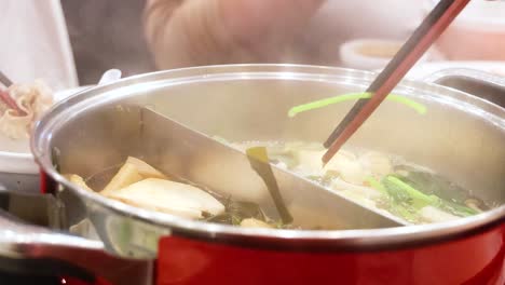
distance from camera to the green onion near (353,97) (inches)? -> around 23.9 in
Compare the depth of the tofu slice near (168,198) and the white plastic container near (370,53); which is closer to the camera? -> the tofu slice
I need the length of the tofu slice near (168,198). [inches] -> around 2.7 in
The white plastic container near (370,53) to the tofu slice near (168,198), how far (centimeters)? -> around 37.8 cm
